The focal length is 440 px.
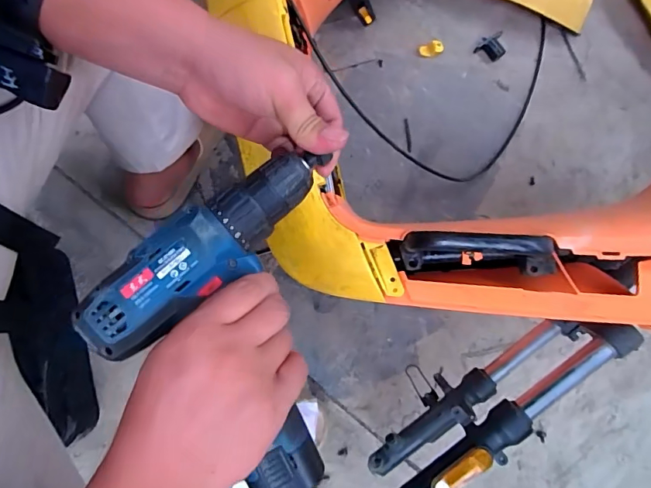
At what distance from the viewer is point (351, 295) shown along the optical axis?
48.5 cm

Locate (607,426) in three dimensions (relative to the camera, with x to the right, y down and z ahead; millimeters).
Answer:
(449, 290, 711)

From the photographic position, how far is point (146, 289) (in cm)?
27.5

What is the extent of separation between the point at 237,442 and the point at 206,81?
0.732 ft

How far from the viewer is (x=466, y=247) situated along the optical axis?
1.368 feet

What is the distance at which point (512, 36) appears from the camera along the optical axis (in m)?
0.824

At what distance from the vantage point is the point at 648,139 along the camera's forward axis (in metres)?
0.811

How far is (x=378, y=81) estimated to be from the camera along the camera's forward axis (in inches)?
31.49

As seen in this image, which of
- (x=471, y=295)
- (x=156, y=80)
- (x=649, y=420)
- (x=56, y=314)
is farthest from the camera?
(x=649, y=420)

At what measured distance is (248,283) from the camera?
10.95 inches

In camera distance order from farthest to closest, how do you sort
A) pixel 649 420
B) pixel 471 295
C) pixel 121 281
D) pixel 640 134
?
pixel 640 134, pixel 649 420, pixel 471 295, pixel 121 281

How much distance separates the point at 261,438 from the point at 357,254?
0.246 m

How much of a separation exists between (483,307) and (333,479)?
409 millimetres

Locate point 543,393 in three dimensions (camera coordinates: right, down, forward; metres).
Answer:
(0.234, 0.160, 0.479)

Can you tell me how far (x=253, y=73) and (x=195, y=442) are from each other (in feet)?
0.722

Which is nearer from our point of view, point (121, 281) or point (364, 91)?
point (121, 281)

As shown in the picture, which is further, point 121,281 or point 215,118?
point 215,118

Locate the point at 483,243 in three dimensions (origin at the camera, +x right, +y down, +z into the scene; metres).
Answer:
(0.146, 0.000, 0.413)

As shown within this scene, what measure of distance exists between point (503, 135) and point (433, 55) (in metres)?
0.193

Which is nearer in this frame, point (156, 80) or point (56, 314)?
point (156, 80)

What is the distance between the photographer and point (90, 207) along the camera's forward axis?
0.736 meters

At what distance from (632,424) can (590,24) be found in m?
0.711

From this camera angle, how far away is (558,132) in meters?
0.806
